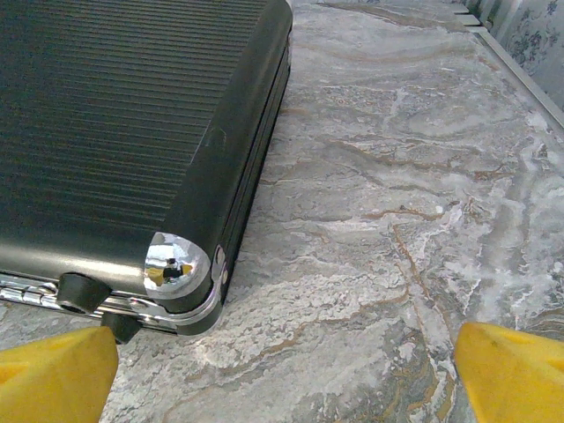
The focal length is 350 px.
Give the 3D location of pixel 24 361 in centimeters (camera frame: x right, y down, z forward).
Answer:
(-5.4, 3.1, 7.1)

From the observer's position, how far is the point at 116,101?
0.144 meters

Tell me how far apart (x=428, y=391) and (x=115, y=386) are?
0.127 metres

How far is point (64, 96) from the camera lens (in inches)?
5.72

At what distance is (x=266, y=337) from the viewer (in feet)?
0.496

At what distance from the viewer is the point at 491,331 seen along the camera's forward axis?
82 millimetres

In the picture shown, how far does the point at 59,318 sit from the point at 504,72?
360 mm

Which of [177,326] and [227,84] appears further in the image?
[227,84]

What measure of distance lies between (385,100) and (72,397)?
0.839ft

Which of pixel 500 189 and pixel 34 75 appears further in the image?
pixel 500 189

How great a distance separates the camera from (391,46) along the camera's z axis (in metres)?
0.311

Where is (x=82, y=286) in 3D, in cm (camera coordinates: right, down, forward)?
(-6.1, 2.3, 10.3)

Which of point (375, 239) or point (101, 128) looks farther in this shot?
point (375, 239)

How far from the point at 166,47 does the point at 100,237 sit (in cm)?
11.4

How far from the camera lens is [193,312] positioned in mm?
119

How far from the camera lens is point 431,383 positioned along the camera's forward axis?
14.1 centimetres

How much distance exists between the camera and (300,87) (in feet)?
0.873

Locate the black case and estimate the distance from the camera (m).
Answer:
[132, 106], 0.142 m
